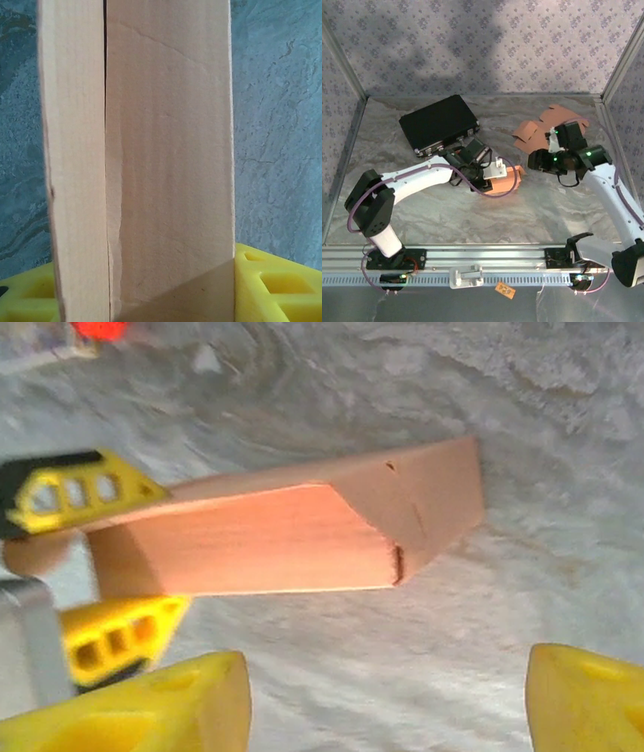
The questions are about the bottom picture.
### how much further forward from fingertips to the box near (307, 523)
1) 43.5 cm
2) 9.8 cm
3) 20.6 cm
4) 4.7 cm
2

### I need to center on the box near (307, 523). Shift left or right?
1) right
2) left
2

